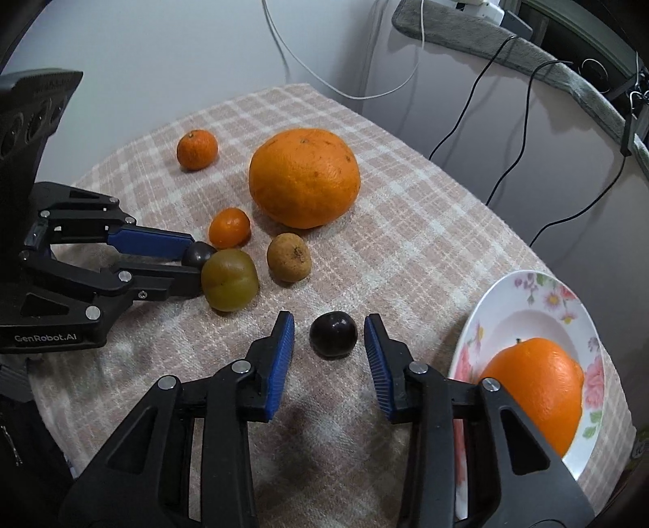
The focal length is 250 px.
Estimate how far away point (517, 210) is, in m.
0.326
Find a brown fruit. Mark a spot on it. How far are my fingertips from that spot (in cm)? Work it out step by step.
Where the fingertips would meet: at (328, 325), depth ≈ 12.9 cm
Brown fruit: at (287, 255), depth ≈ 13.3 cm
Ahead = object depth - fingertip depth = 13.3 - 12.9 = 0.4 cm
Right of the fingertips ≈ -2.2 cm
Down from the fingertips ≈ -3.7 cm
Total distance = sqrt(ahead^2 + right^2 + down^2) = sqrt(0.4^2 + (-2.2)^2 + (-3.7)^2) = 4.3 cm
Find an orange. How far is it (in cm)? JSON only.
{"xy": [305, 176], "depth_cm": 13.2}
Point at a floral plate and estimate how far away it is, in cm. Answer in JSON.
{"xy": [526, 305], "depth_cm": 12.8}
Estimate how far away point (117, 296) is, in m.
0.081
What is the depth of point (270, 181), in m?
0.135
